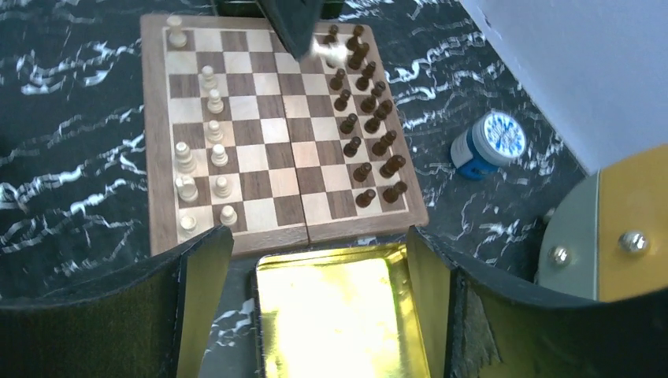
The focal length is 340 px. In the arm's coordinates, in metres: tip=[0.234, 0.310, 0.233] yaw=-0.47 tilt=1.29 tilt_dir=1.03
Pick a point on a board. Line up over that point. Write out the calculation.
Board: pixel (288, 169)
Spot straight below the gripper: (269, 292)
Offset right in the image ~ 0.009 m
Offset up in the image ~ 0.123 m
Image right, in the arm's axes = (cos(yaw), sin(yaw)) = (cos(-0.47), sin(-0.47)) = (0.892, -0.453)
Image up, in the arm's axes = (-sin(yaw), cos(yaw)) = (0.453, 0.892)
Move = offset right * image right + offset up * image up = 0.009 * (0.892, -0.453) + 0.123 * (0.453, 0.892) = (0.064, 0.106) m
Target = tip + move = (0.234, 0.310) + (0.064, 0.106) = (0.298, 0.416) m
Distance to move = sqrt(0.064**2 + 0.106**2) = 0.124 m
Lined up before the move (within 0.02 m)? 0.124 >= 0.02, so no
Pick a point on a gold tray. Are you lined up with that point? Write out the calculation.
Gold tray: pixel (339, 326)
Spot straight below the gripper: (269, 292)
Offset right in the image ~ 0.072 m
Offset up in the image ~ -0.031 m
Image right, in the arm's axes = (cos(yaw), sin(yaw)) = (cos(-0.47), sin(-0.47)) = (0.892, -0.453)
Image up, in the arm's axes = (-sin(yaw), cos(yaw)) = (0.453, 0.892)
Move = offset right * image right + offset up * image up = 0.072 * (0.892, -0.453) + (-0.031) * (0.453, 0.892) = (0.050, -0.060) m
Target = tip + move = (0.234, 0.310) + (0.050, -0.060) = (0.284, 0.250) m
Distance to move = sqrt(0.050**2 + (-0.060)**2) = 0.078 m
Lined up (within 0.02 m)? 0.078 >= 0.02, so no
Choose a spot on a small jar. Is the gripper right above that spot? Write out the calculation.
Small jar: pixel (490, 145)
Spot straight below the gripper: (269, 292)
Offset right in the image ~ 0.236 m
Offset up in the image ~ 0.164 m
Image right, in the arm's axes = (cos(yaw), sin(yaw)) = (cos(-0.47), sin(-0.47)) = (0.892, -0.453)
Image up, in the arm's axes = (-sin(yaw), cos(yaw)) = (0.453, 0.892)
Move = offset right * image right + offset up * image up = 0.236 * (0.892, -0.453) + 0.164 * (0.453, 0.892) = (0.285, 0.039) m
Target = tip + move = (0.234, 0.310) + (0.285, 0.039) = (0.519, 0.349) m
Distance to move = sqrt(0.285**2 + 0.039**2) = 0.288 m
Lined up (within 0.02 m)? 0.288 >= 0.02, so no
